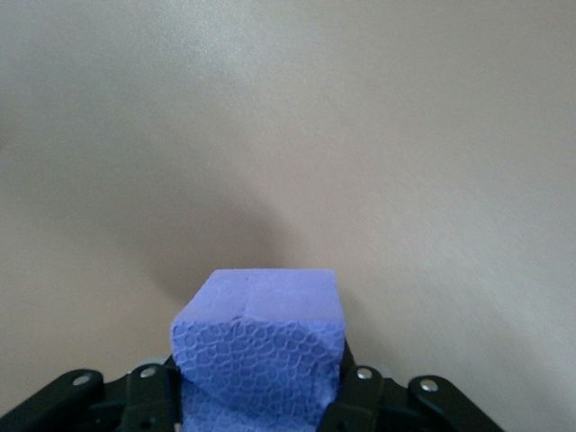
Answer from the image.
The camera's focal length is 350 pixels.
### Could you tell me whether the purple block at (258, 335) would fit into a gap 0.13 m wide? Answer yes or no.
yes

### How far is the purple block at (258, 335) from where the picture was taken? (Unit: meters)
0.112

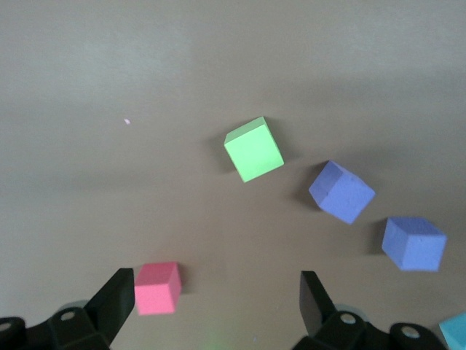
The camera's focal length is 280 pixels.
### How far is the light blue block at (453, 327) from where the picture was taken? (Unit: meters)
0.536

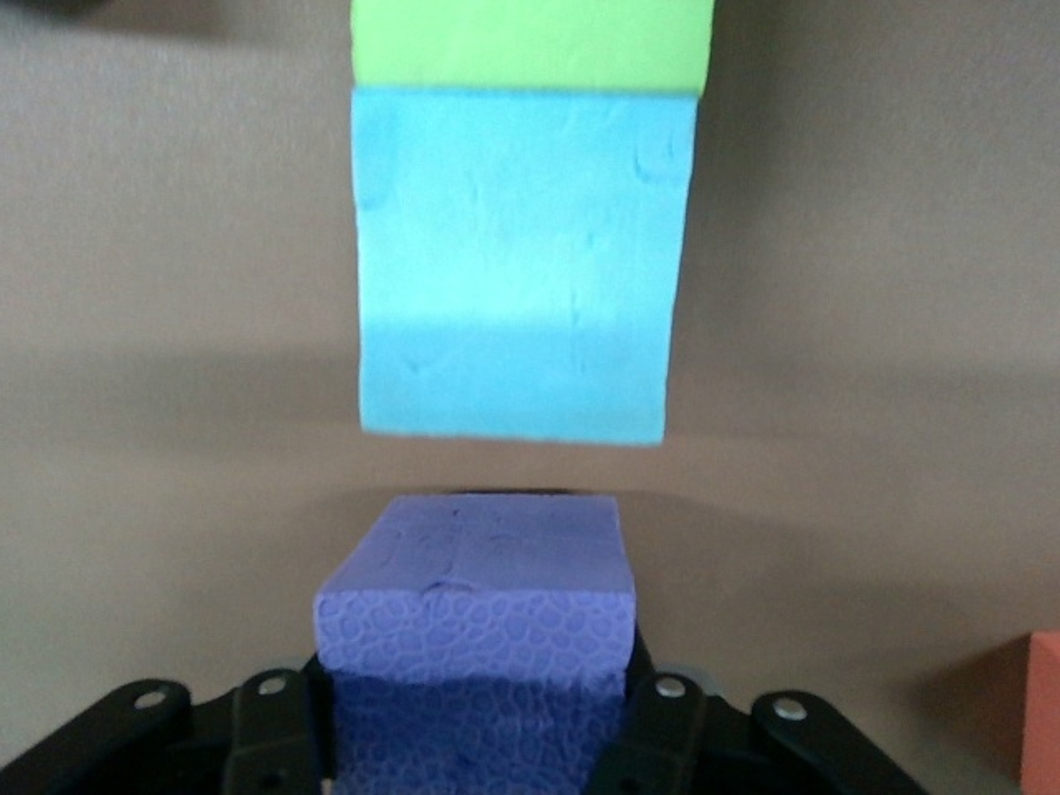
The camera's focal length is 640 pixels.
### How far is the purple block at (476, 616) from where the picture was taken? (Unit: meters)
0.116

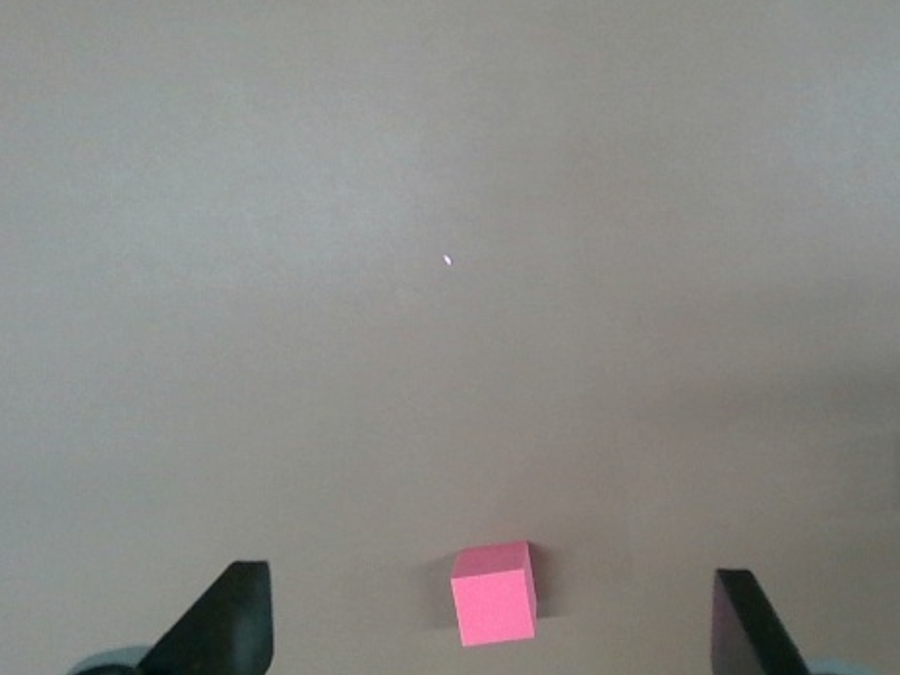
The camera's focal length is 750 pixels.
### How far is the pink block at (492, 577) from where the picture was taken? (Unit: meters)
0.604

